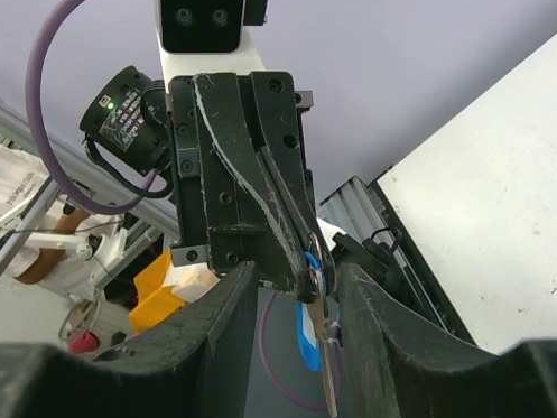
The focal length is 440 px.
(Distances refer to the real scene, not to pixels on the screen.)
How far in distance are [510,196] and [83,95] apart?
0.64 meters

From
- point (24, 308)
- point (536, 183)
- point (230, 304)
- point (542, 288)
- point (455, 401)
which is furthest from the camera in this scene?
point (24, 308)

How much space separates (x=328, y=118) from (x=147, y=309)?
60.6 centimetres

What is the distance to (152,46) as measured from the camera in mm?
662

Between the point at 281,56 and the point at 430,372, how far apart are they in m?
0.70

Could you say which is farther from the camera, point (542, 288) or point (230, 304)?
point (542, 288)

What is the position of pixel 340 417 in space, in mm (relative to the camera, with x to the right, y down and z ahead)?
(84, 284, 589)

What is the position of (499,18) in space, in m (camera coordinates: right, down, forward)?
(0.370, -0.320, 0.717)

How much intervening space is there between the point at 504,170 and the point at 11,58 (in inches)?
28.33

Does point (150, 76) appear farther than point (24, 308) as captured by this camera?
No

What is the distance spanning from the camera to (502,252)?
21.65 inches

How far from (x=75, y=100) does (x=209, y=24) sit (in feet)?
1.77

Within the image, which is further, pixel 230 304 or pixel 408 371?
pixel 230 304

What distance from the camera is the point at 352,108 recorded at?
0.77 metres

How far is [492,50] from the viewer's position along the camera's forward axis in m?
0.75

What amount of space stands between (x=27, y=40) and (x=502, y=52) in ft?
2.47

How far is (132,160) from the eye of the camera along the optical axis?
0.30 m

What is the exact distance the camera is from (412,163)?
0.76 meters

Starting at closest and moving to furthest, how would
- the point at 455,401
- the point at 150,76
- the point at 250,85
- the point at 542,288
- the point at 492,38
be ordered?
the point at 455,401 → the point at 250,85 → the point at 542,288 → the point at 150,76 → the point at 492,38

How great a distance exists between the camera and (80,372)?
0.04 metres

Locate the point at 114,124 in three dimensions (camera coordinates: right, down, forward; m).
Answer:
(-0.107, -0.055, 0.297)

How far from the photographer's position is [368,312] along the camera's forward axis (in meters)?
0.10

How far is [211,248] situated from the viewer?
8.61 inches
